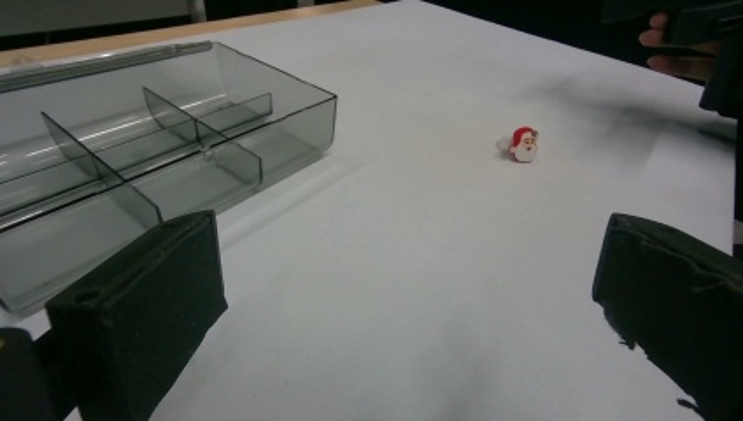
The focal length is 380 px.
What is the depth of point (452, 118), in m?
0.34
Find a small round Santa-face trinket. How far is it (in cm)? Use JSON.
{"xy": [523, 149], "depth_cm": 28.5}
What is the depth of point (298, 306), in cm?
17.1
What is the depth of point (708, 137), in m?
0.37
